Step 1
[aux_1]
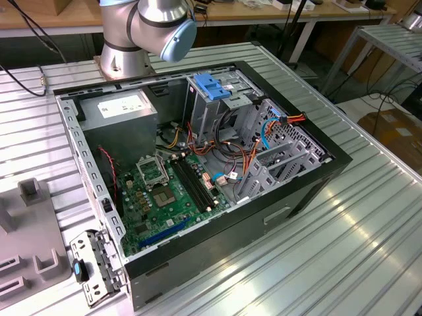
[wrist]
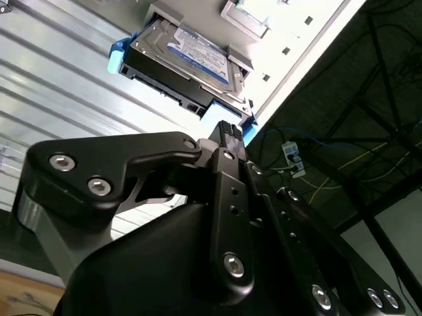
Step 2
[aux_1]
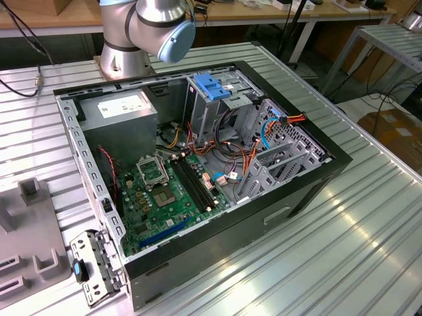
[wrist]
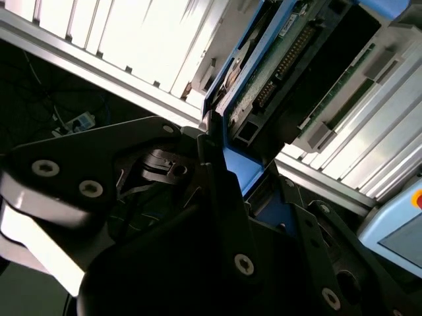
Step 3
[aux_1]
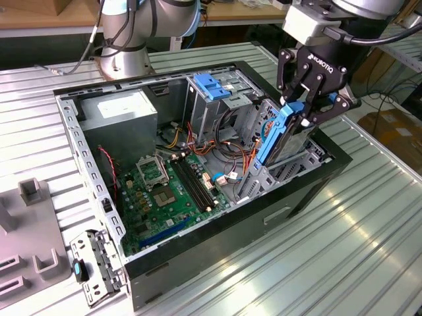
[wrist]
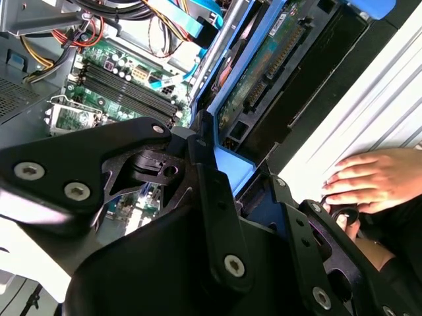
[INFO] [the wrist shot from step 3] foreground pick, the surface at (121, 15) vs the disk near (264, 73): disk near (264, 73)
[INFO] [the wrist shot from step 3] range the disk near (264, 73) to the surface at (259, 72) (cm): 0.3
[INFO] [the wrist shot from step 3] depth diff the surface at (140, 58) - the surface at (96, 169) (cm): 26.7
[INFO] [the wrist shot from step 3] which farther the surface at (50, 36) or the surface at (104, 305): surface at (50, 36)
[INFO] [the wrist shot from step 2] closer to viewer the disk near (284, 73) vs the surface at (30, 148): surface at (30, 148)
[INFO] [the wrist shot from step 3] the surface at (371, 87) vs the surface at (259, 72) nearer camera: surface at (259, 72)
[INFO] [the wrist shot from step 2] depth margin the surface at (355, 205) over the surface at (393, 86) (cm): 10.6
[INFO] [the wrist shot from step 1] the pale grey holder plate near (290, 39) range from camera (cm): 31.2
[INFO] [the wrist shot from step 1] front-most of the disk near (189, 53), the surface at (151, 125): disk near (189, 53)
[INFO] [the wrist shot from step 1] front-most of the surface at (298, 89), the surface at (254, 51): surface at (254, 51)
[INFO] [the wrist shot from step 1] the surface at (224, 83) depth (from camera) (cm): 21.7
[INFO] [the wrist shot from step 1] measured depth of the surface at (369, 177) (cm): 145.1
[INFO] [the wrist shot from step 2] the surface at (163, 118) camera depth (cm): 11.5
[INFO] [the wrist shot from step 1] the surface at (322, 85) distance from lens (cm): 117.0
